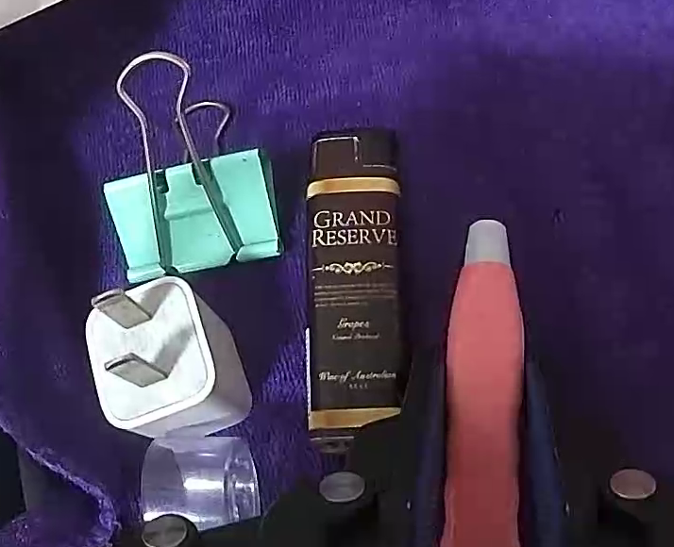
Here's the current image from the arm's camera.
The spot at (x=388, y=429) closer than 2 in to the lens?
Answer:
No.
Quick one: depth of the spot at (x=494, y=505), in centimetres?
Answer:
10.5
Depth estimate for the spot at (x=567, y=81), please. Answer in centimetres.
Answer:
15.3
